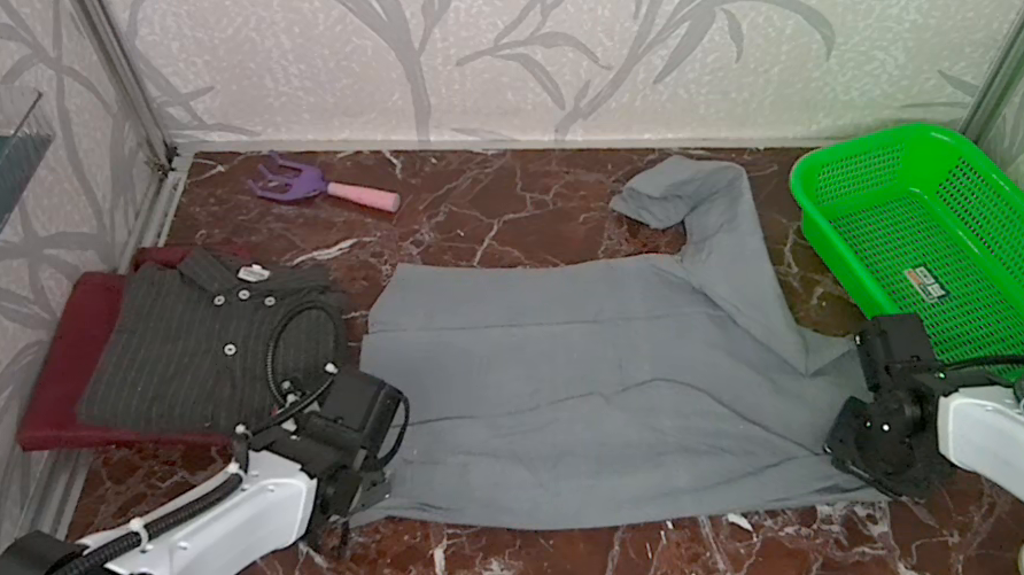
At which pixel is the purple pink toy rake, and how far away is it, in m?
(311, 185), 1.205 m
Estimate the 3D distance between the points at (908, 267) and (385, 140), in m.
0.761
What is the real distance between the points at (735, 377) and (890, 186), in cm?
39.3
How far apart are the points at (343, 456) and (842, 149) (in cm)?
78.6
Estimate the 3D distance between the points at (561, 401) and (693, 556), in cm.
22.0
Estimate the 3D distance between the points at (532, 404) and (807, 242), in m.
0.441
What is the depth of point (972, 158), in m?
1.115
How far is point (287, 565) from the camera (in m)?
0.866
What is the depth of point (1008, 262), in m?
1.085
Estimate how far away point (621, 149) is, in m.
1.257
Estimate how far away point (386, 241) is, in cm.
114.4
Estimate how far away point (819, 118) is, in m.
1.271
